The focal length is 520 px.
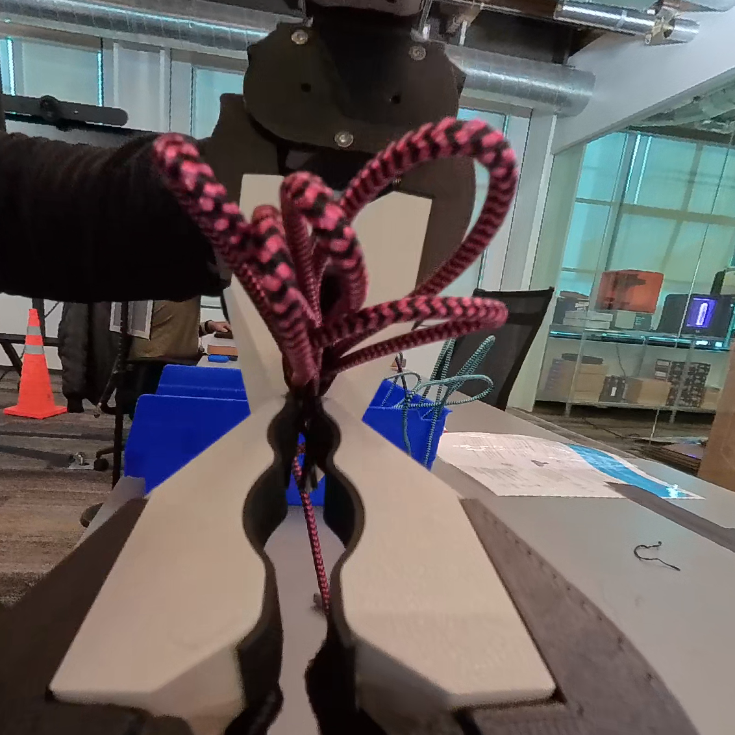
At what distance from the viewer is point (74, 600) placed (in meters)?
0.065

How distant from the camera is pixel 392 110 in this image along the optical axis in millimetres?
192

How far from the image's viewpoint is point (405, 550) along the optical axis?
0.081 metres

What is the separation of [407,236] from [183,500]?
0.397ft

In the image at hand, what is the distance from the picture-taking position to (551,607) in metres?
0.073

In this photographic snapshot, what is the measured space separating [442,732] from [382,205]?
0.158m

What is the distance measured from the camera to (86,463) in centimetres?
248.7

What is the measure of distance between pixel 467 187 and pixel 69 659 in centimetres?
17.6

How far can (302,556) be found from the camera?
0.380 metres

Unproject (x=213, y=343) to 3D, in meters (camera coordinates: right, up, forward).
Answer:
(-0.592, 0.073, 1.959)

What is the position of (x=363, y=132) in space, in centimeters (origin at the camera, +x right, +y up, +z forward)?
(-0.3, 7.4, 18.8)

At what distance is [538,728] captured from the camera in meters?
0.057

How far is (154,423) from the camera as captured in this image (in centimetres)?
42.5

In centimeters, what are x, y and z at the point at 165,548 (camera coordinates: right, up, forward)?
(-3.2, -2.9, 7.6)

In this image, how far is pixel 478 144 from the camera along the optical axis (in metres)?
0.078
